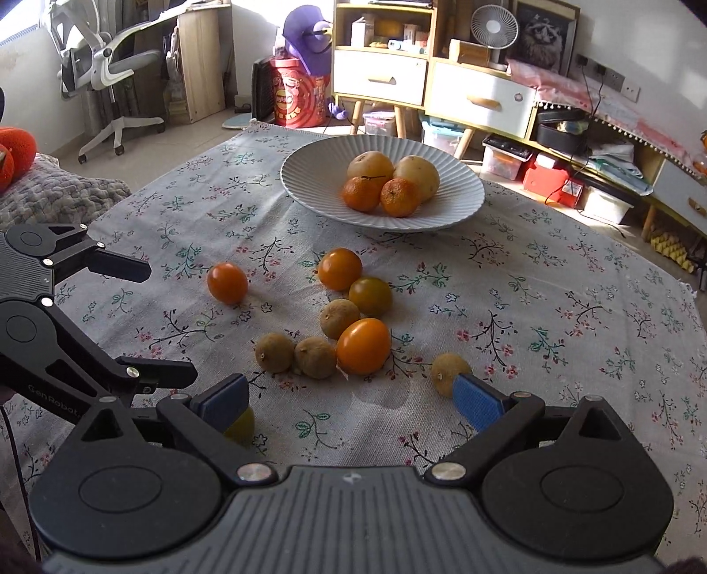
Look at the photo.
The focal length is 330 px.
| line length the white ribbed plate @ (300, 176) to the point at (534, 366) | 26.7 centimetres |
